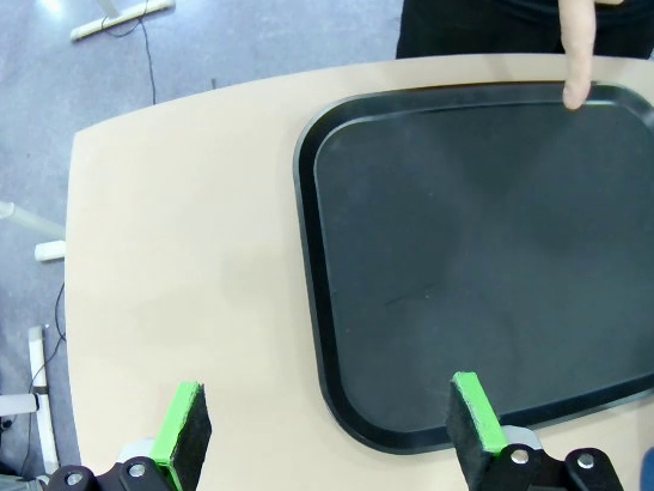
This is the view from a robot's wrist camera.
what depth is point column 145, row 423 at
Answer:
Approx. 29.6 cm
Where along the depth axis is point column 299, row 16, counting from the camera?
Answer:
Approx. 141.1 cm
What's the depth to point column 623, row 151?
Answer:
Approx. 31.1 cm
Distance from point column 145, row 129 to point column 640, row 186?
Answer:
Approx. 43.7 cm
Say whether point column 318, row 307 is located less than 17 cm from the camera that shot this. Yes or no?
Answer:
No
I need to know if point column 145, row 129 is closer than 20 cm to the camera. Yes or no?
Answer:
No
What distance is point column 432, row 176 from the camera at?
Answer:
Approx. 31.8 cm
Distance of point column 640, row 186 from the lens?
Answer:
Approx. 30.2 cm
